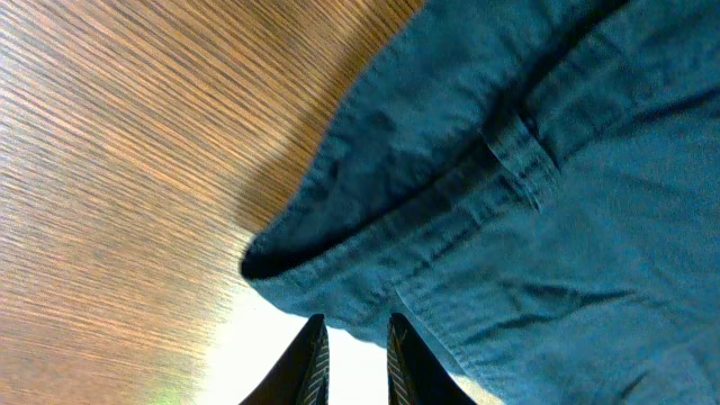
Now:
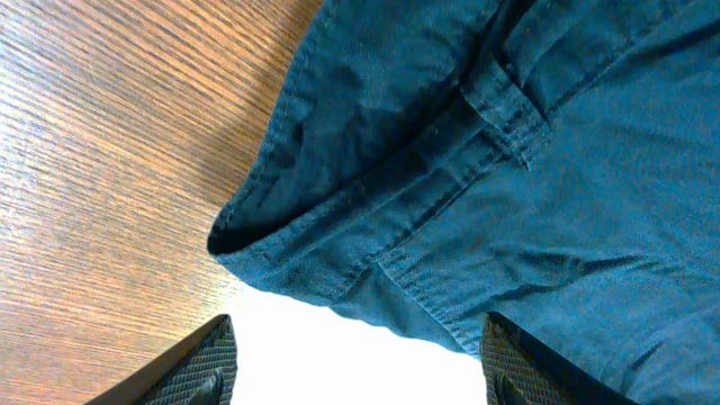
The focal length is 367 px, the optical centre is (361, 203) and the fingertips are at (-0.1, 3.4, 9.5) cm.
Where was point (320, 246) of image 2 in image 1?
[348, 275]
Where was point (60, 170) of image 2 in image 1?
[108, 193]
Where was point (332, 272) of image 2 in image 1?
[354, 299]
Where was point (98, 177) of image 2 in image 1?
[142, 201]
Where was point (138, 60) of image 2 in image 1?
[196, 99]
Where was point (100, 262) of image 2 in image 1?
[131, 280]
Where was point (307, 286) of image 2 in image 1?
[330, 310]
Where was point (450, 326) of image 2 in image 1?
[454, 350]
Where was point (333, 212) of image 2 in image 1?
[363, 244]
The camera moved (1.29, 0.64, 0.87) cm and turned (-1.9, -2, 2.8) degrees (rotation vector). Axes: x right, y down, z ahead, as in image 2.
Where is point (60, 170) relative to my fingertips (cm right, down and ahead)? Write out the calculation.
Match in image 1: (108, 193)
Lens distortion: small
With the camera's turn undone = (108, 193) rotated by (1.9, 2, -2.8) degrees = (126, 193)
Shift in x = 126 − 60 = 66 px
Pixels from centre = 126 − 361 = -235 px
Depth = (focal length × move right − pixels from centre × move ahead) ÷ shift = (367 × 1.29 − (-235) × 0.87) ÷ 66 = (473.43 − (-204.45)) ÷ 66 = 677.88 ÷ 66 = 10.3 cm
Right of the camera ≈ -8.6 cm
Down from the camera ≈ -0.9 cm
Offset = (right, down, depth) − fingertips = (-8.6, -0.9, 10.3) − (-0.1, 3.4, 9.5) = (-8.5, -4.3, 0.8) cm
If I closed now, would that point be between the fingertips? no
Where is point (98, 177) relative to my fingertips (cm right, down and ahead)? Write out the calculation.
Match in image 1: (142, 201)
Lens distortion: small
With the camera's turn undone = (142, 201) rotated by (1.9, 2, -2.8) degrees = (159, 199)
Shift in x = 159 − 98 = 61 px
Pixels from centre = 159 − 361 = -202 px
Depth = (focal length × move right − pixels from centre × move ahead) ÷ shift = (367 × 1.29 − (-202) × 0.87) ÷ 61 = (473.43 − (-175.74)) ÷ 61 = 649.17 ÷ 61 = 10.6 cm
Right of the camera = (x − centre x) × depth ÷ focal length = (98 − 361) × 10.6 ÷ 367 = -7.6 cm
Down from the camera = (y − centre y) × depth ÷ focal length = (177 − 203) × 10.6 ÷ 367 = -0.8 cm
Offset = (right, down, depth) − fingertips = (-7.6, -0.8, 10.6) − (-0.1, 3.4, 9.5) = (-7.5, -4.2, 1.1) cm
If I closed now, would that point be between the fingertips? no
